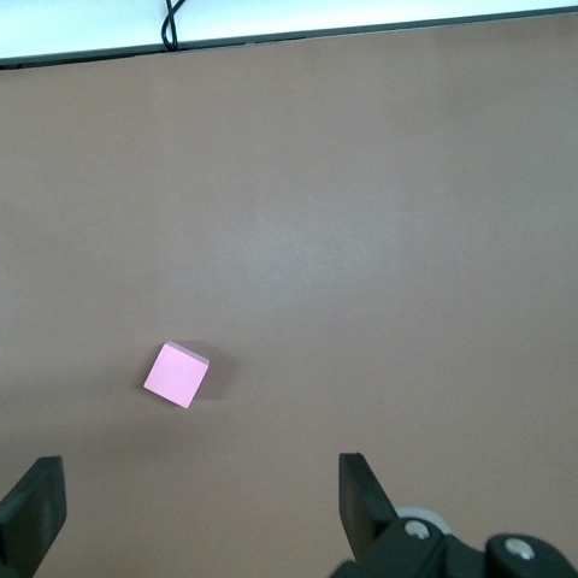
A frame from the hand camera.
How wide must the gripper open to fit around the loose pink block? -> 0.064 metres
